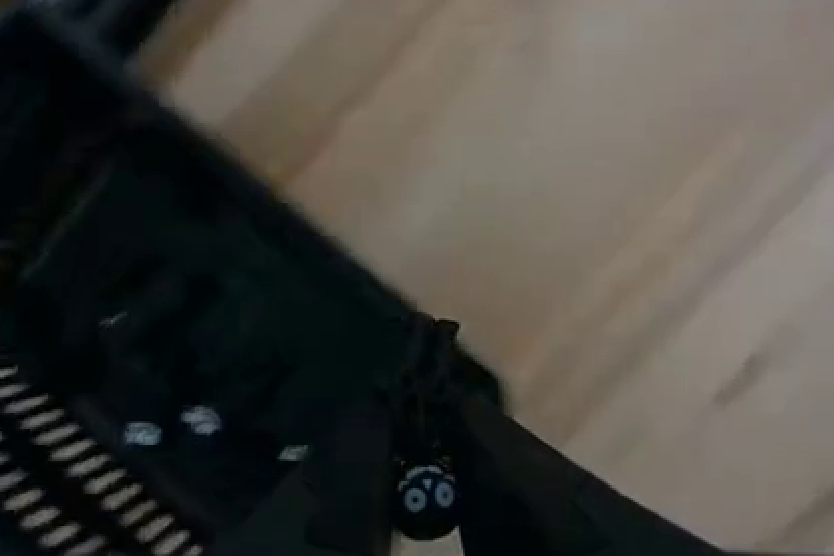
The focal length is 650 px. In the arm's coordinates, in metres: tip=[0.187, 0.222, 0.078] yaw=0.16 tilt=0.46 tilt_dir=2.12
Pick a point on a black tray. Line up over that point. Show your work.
Black tray: pixel (69, 349)
Spot straight below the gripper: (461, 400)
Gap right in the picture ≈ -0.123 m
Gap up in the picture ≈ 0.015 m
Picture right, in the arm's axes = (cos(yaw), sin(yaw)) = (cos(0.16), sin(0.16)) = (0.987, 0.159)
Picture up, in the arm's axes = (-sin(yaw), cos(yaw)) = (-0.159, 0.987)
Move = gap right × picture right + gap up × picture up = -0.123 × (0.987, 0.159) + 0.015 × (-0.159, 0.987) = (-0.124, -0.005) m
Target = tip + move = (0.187, 0.222) + (-0.124, -0.005) = (0.063, 0.217) m
Length of the move = √((-0.124)² + (-0.005)²) = 0.124 m
Lined up already (within 0.02 m)? 0.124 ≥ 0.02, so no
